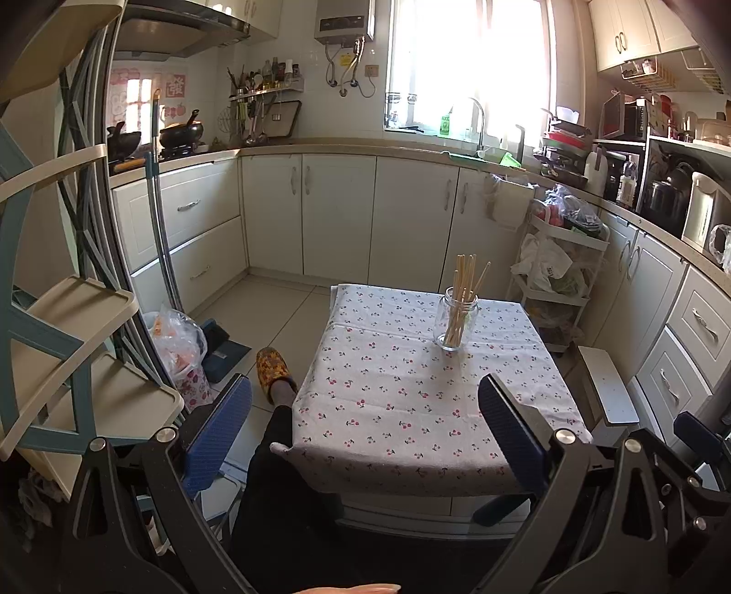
Operator: What's the spatial distance between the plastic bag at (178, 343) and the white trolley at (562, 274), in meters? Digits only.
Robot: 1.34
Operator: Need depth of the white trolley at (562, 274) from the camera. Use meters. Digits only.
Robot: 0.91
Operator: Check whether the distance from the camera to the counter at (320, 146) is below 0.7 meters.
Robot: No.
